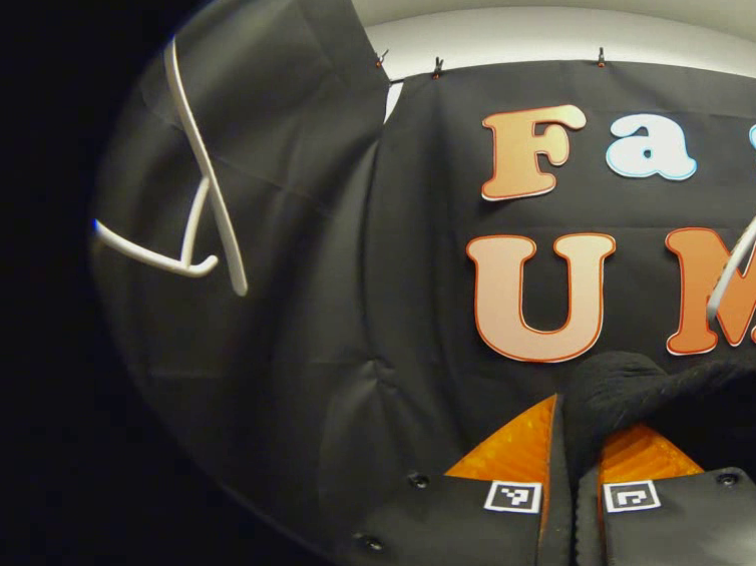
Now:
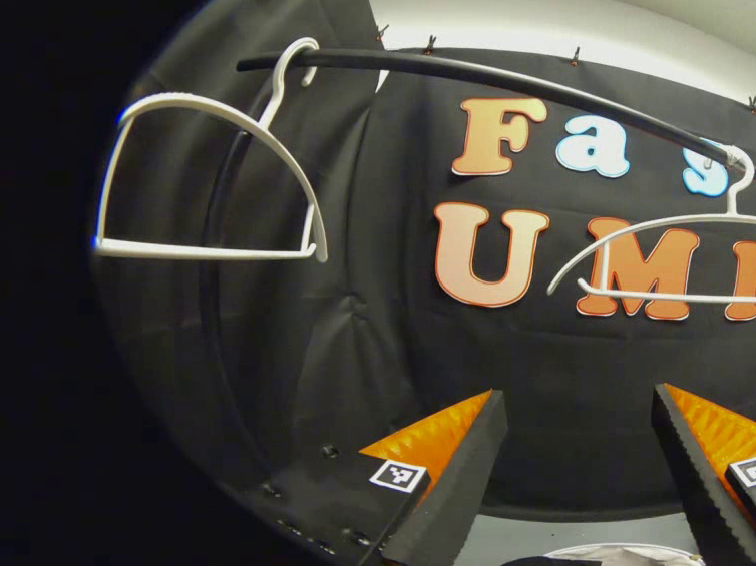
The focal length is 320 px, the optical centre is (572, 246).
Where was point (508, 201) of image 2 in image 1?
[559, 226]
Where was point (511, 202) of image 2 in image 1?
[563, 226]
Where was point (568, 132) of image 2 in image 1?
[615, 136]
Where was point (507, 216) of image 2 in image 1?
[561, 244]
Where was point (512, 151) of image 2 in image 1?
[553, 165]
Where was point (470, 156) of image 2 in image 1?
[503, 178]
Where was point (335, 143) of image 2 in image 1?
[338, 180]
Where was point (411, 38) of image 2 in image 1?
[416, 65]
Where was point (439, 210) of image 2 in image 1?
[473, 247]
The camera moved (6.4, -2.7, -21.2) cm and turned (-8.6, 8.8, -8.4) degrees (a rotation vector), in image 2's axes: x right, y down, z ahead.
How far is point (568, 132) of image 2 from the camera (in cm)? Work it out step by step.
In image 1: (615, 136)
Lens distortion: too large to triangulate
Depth ≈ 98.1 cm
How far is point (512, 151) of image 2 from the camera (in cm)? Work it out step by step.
In image 1: (553, 165)
Lens distortion: too large to triangulate
Depth ≈ 95.3 cm
